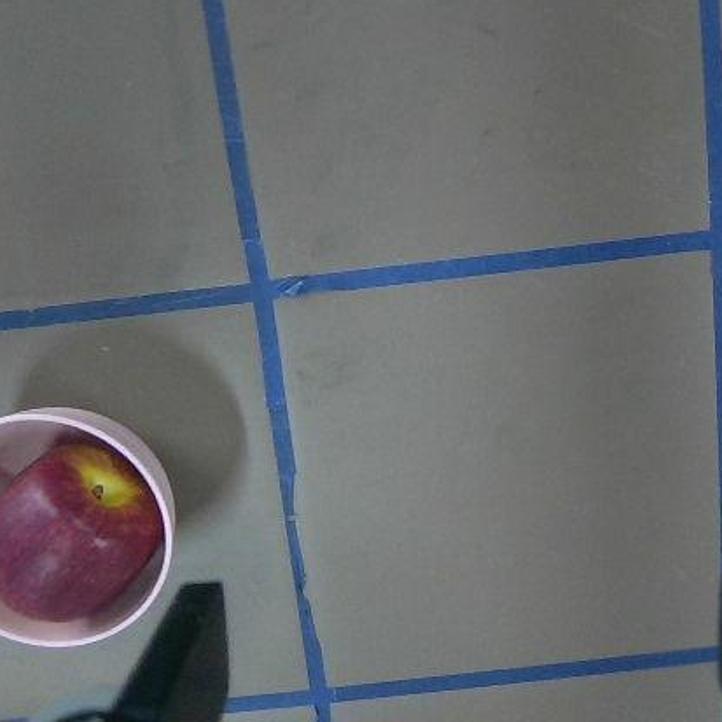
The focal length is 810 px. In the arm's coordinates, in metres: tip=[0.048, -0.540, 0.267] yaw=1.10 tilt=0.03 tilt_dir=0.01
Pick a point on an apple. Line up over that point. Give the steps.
Apple: pixel (76, 528)
Going straight down, the gripper lands at: (426, 348)
Gap right in the image ≈ -0.164 m
Gap up in the image ≈ -0.068 m
Image right, in the arm's axes = (cos(yaw), sin(yaw)) = (cos(1.10), sin(1.10)) = (0.454, 0.891)
Image up, in the arm's axes = (-sin(yaw), cos(yaw)) = (-0.891, 0.454)
Move = gap right × image right + gap up × image up = -0.164 × (0.454, 0.891) + (-0.068) × (-0.891, 0.454) = (-0.014, -0.177) m
Target = tip + move = (0.048, -0.540) + (-0.014, -0.177) = (0.034, -0.717) m
Length of the move = √((-0.014)² + (-0.177)²) = 0.178 m
Already lined up (within 0.02 m)? 0.178 ≥ 0.02, so no
